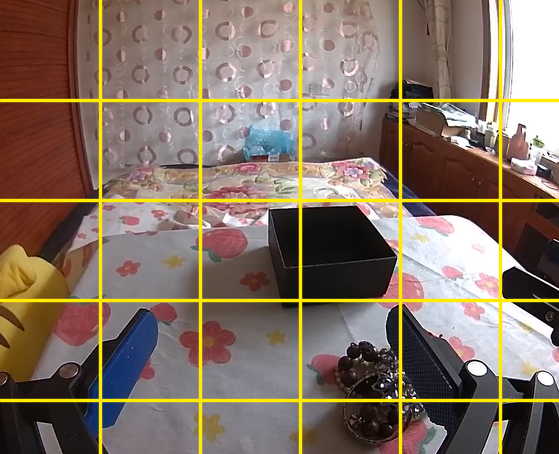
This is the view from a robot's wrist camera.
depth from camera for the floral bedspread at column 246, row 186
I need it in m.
The camera depth at the floral bedspread at column 246, row 186 is 1.31 m.

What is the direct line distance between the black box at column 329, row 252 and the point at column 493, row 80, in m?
Measured in 3D, the distance from the black box at column 329, row 252 to the point at column 493, row 80 is 2.05 m.

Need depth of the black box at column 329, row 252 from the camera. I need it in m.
Along the camera's viewing axis, the black box at column 329, row 252 is 0.39 m out.

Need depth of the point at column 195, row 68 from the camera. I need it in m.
The picture puts the point at column 195, row 68 at a depth of 1.77 m.

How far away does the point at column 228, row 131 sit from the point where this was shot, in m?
Along the camera's viewing axis, the point at column 228, row 131 is 2.07 m out.

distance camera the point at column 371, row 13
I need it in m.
Seen from the camera, the point at column 371, row 13 lies at a depth of 1.73 m.

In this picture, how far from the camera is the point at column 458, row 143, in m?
The distance from the camera to the point at column 458, row 143 is 1.45 m.

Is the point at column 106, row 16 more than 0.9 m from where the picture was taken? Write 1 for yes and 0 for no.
1

